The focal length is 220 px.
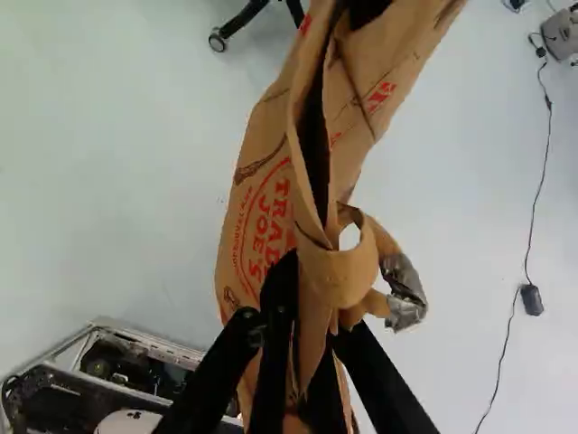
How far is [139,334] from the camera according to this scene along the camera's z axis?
2.176 ft

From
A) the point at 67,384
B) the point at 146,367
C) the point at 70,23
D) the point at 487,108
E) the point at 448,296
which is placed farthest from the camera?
the point at 487,108

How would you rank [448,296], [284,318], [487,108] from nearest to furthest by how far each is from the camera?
[284,318]
[448,296]
[487,108]

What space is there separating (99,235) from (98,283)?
155 mm

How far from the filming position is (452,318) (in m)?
1.057

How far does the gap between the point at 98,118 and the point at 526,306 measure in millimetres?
2223

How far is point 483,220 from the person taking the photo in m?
1.171

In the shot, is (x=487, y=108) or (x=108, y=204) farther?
(x=487, y=108)

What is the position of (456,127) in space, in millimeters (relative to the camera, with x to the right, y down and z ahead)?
(882, -552, 1176)

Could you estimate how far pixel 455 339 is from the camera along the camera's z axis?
105.2 centimetres

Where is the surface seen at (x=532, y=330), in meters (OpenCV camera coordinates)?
(1.380, 0.602, 1.213)

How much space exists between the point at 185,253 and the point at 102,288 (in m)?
0.269

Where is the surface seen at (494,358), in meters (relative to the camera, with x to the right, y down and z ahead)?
(1.049, 0.695, 1.113)

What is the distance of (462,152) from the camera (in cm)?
117.2

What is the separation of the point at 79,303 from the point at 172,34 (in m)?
1.010

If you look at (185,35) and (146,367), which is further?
(185,35)

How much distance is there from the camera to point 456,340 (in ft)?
3.453

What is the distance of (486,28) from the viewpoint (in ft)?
4.431

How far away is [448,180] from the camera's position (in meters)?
1.124

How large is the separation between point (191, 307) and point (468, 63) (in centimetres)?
195.6

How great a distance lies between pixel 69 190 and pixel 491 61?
229.8 cm

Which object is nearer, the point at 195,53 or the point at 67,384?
the point at 67,384

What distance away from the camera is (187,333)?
2.456ft
